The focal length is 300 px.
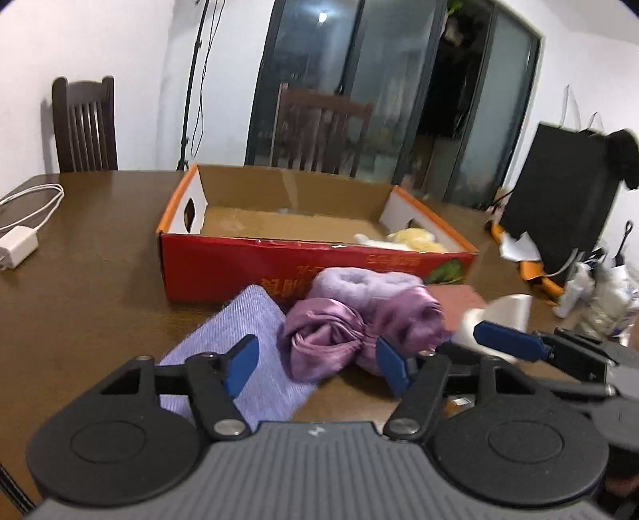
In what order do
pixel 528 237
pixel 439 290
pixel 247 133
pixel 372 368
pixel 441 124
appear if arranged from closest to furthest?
pixel 372 368 < pixel 439 290 < pixel 528 237 < pixel 247 133 < pixel 441 124

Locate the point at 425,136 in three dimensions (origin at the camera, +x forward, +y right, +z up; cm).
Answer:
(290.2, 117.8, 143.6)

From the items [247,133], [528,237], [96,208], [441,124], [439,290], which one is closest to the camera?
[439,290]

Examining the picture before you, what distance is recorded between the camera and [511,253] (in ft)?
1.802

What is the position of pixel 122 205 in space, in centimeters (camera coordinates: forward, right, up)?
(38.7, -30.7, 9.6)

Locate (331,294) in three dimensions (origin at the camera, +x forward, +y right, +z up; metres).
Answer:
(0.231, 0.010, -0.021)

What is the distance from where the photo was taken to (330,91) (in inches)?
70.11

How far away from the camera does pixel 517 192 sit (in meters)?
0.627

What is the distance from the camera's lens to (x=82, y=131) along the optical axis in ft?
1.913

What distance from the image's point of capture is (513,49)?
1.665 metres

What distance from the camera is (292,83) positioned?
169.7 cm

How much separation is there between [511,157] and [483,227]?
230.6 centimetres

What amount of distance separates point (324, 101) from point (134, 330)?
1160 mm

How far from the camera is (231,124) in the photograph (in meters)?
1.634

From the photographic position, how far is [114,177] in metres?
0.483

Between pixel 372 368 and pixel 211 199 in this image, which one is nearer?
pixel 372 368

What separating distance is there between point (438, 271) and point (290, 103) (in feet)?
3.470

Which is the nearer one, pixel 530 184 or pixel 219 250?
pixel 219 250

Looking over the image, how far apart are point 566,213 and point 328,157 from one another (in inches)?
39.88

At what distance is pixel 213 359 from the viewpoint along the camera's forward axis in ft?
0.318

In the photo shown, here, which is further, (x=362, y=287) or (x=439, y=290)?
(x=439, y=290)

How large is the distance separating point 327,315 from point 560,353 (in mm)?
164

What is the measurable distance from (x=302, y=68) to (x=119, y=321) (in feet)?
6.496
